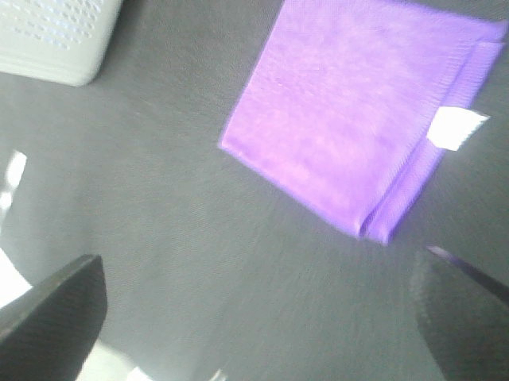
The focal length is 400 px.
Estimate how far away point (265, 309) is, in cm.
34.4
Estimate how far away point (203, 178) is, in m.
0.382
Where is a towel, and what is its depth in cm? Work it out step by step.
Location: (352, 78)
Endpoints: (266, 41), (428, 128)
Apparent size = √((428 - 266)² + (128 - 41)²) = 184 px
Real size ≈ 15.4 cm
Distance from the camera = focal length · real size / apparent size = 400 · 15.4 / 184 = 33.5 cm
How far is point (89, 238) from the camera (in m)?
0.456
